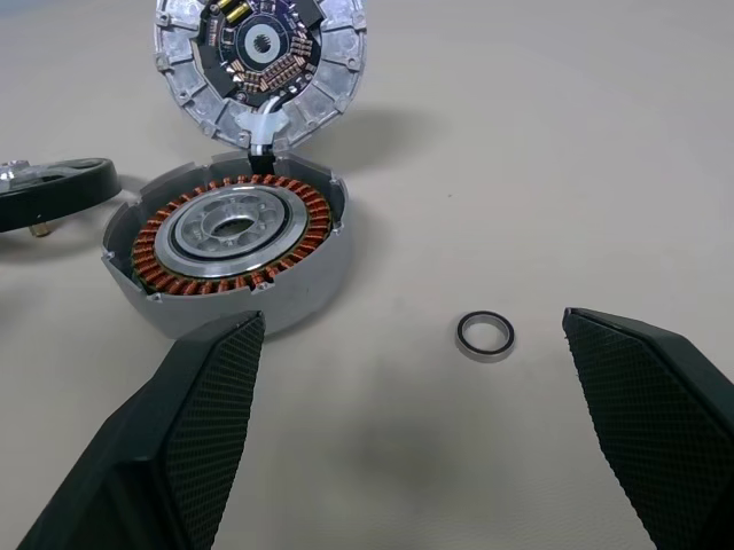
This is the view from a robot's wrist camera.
Q: In this picture, how far from the camera is point (256, 258)?
A: roughly 0.159 m
Q: Which one is closer to the lens, point (24, 242) or point (305, 205), in this image?
A: point (305, 205)
Q: What distance separates point (408, 288) from the camera?
A: roughly 0.176 m
Q: the depth at point (326, 84)?
A: roughly 0.197 m
Q: Say which is nearer to the lens: point (240, 342) or point (306, 265).
A: point (240, 342)
Q: Give me the direct distance from point (256, 258) to point (326, 84).
A: roughly 0.089 m
